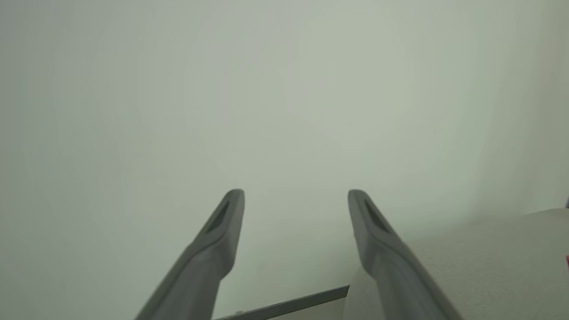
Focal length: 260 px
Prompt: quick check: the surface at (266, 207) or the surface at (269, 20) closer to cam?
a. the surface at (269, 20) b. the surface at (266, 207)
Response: a

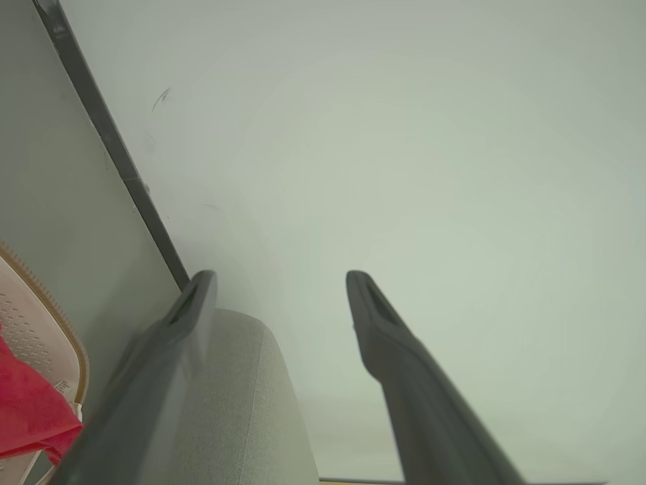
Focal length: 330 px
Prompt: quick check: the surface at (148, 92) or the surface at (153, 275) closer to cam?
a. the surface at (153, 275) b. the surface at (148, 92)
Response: b

